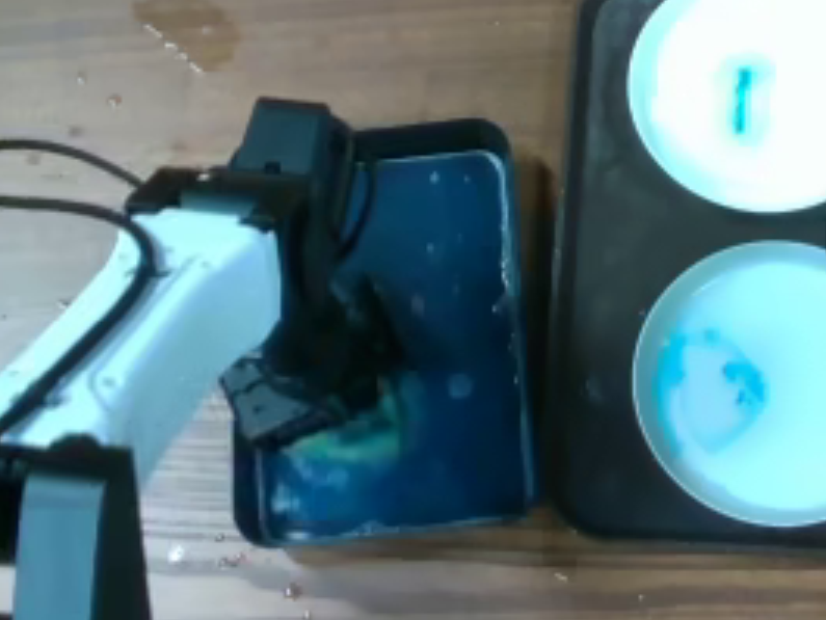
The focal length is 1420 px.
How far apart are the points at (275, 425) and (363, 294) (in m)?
0.089
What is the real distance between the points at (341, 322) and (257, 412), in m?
0.078
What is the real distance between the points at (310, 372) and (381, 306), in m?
0.072
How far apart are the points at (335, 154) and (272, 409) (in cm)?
15.2
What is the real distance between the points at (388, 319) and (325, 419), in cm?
6.6
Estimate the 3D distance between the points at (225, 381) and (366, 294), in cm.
9.2
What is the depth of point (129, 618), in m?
0.466
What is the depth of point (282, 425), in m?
0.788
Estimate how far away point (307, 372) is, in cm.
75.6
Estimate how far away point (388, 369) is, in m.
0.799
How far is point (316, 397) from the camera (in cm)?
78.8
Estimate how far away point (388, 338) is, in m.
0.807
